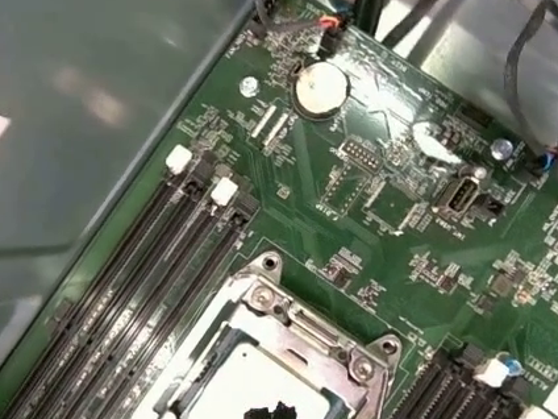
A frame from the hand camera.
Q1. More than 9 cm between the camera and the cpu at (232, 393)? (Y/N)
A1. Y

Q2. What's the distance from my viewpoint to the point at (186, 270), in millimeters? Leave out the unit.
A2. 200

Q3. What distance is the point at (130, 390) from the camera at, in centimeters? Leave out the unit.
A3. 19.9

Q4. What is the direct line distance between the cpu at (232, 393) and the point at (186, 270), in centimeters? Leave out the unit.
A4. 4.9

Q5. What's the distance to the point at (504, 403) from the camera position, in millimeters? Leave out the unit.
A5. 192

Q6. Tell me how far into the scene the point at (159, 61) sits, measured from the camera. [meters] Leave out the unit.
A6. 0.161

